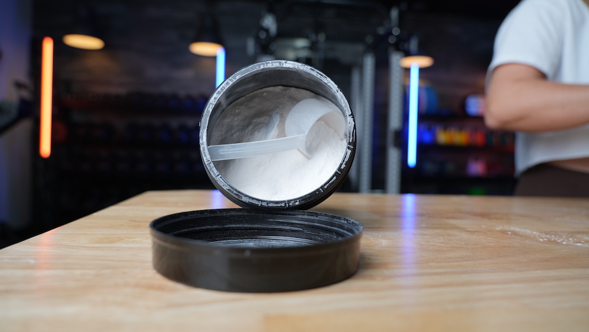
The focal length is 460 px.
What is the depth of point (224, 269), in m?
0.185
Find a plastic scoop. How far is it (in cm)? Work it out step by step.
Pixel: (292, 131)
Edge pixels: (211, 159), (340, 111)
Span in pixels = √((340 − 211)² + (159 − 111)²) = 138 px
Physical span ≈ 8.7 cm
Depth = focal length × physical span ÷ span in pixels = 460 × 8.7 ÷ 138 = 29.0 cm
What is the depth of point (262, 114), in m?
0.320
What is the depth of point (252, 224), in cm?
26.4
